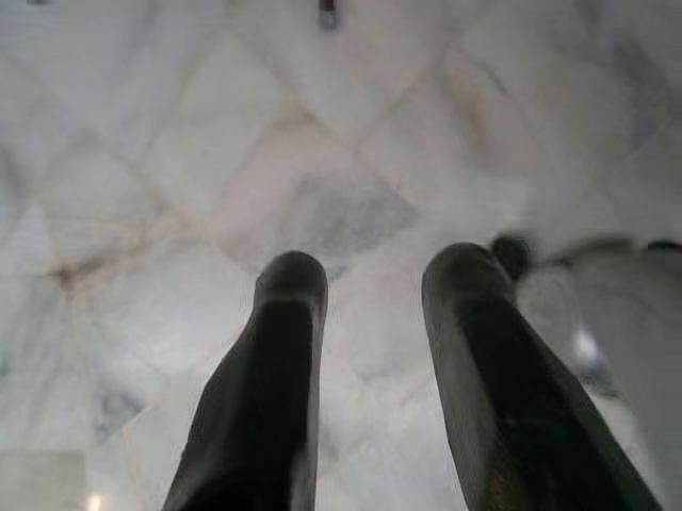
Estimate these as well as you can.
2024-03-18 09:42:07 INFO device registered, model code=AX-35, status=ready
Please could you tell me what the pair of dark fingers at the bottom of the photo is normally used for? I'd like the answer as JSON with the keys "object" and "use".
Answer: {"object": "gripper fingers", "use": "grasping and holding objects"}
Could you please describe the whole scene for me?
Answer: Two dark gripper fingers reach in from the bottom of the view, over a pale, marble-patterned tiled surface with grey and brownish veins. On the right is a blurry greyish object with a shiny highlight and dark parts along its upper edge. A small dark item with a grey tip is partly visible at the top.
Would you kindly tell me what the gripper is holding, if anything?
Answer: Nothing; it's empty.
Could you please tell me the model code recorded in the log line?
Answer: AX-35
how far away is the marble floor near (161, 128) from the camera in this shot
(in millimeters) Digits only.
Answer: 622
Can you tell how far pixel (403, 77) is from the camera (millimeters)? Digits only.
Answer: 567
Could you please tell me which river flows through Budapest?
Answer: The Danube flows through Budapest.
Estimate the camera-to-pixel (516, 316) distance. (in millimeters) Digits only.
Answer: 76
